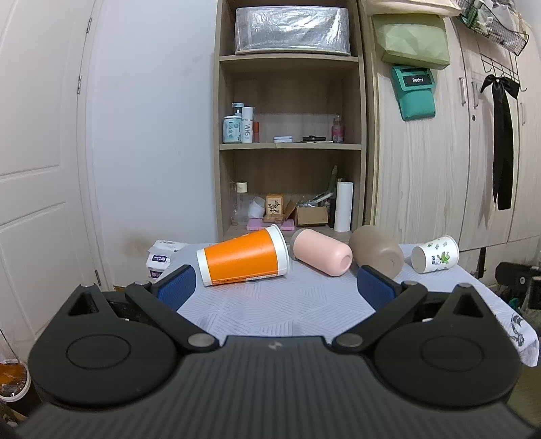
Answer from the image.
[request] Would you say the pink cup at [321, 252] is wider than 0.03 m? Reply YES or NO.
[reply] YES
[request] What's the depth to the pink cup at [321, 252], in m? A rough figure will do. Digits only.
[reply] 0.43
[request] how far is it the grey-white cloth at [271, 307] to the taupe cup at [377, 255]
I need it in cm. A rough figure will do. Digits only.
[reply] 19
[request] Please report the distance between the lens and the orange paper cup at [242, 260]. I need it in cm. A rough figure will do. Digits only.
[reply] 38
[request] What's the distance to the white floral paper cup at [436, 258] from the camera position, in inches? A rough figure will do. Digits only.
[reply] 15
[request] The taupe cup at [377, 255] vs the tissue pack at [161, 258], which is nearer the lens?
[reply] taupe cup
